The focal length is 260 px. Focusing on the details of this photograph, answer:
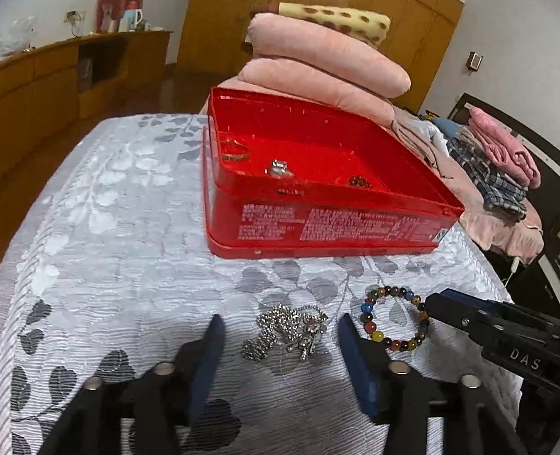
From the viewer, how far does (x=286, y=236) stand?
0.171 m

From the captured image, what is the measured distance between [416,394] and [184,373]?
0.073 metres

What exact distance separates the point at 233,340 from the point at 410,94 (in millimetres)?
3712

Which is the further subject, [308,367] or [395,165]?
[395,165]

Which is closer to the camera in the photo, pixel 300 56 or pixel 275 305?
pixel 275 305

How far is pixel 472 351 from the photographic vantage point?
0.161 m

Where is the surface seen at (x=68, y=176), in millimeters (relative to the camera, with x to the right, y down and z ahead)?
(-215, -59, 191)

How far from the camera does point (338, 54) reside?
744mm

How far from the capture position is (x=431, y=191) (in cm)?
26.2

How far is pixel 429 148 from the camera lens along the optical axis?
2.706ft

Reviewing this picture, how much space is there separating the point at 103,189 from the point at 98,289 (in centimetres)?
11.0

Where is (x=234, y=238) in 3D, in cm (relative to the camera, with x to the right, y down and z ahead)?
(-2.9, 0.7, 16.1)

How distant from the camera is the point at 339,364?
0.134m

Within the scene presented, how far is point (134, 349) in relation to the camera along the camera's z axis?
0.355 feet

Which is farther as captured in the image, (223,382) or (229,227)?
(229,227)

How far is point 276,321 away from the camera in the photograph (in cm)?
14.6

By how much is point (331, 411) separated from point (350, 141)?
0.376m

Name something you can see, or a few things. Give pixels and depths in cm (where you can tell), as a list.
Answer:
- quilted bed (115, 228): 16.5 cm
- red tin (323, 228): 17.4 cm
- silver chain necklace (285, 336)
